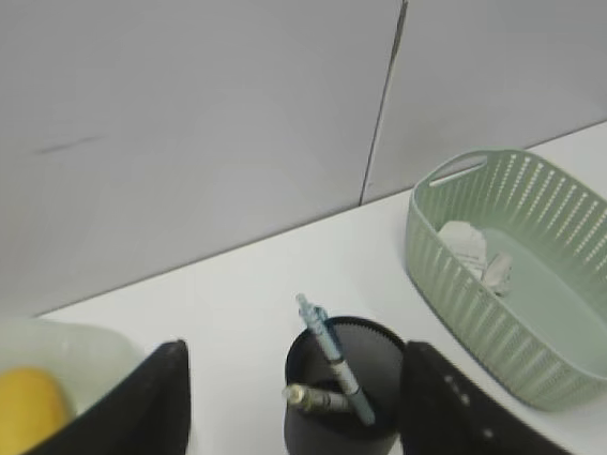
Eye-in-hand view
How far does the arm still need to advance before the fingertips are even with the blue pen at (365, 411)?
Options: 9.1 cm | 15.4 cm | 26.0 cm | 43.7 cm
15.4 cm
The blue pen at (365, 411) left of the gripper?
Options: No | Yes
No
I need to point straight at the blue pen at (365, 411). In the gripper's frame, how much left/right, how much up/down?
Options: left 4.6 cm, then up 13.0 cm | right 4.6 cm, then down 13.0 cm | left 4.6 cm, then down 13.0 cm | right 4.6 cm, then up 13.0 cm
right 4.6 cm, then down 13.0 cm
